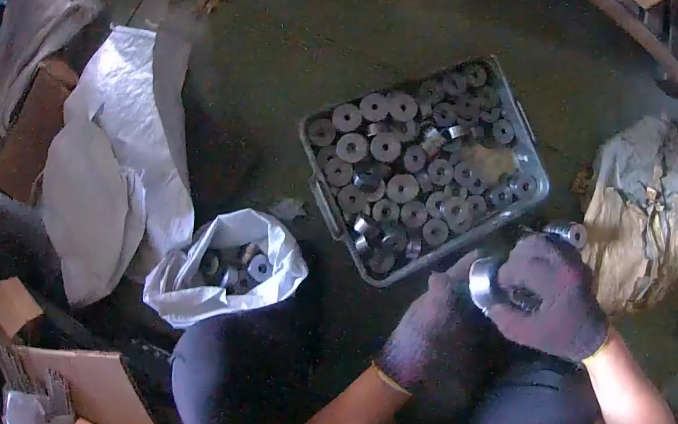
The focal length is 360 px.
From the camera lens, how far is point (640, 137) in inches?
25.46

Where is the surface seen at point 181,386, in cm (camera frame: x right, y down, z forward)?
(-15.9, 16.4, 29.0)

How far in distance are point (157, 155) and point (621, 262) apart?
3.254 feet

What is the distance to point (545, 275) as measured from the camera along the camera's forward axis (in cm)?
25.9

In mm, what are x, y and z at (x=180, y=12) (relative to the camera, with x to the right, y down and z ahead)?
(-384, -421, 659)

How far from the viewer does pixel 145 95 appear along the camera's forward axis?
62.7 centimetres

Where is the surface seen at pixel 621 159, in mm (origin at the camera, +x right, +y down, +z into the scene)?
(651, -114, 640)

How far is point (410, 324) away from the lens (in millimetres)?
315

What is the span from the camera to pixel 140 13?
65.8 centimetres

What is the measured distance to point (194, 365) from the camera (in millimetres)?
308

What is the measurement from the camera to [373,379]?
319mm

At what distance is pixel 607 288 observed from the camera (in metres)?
0.647

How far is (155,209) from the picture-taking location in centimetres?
58.8
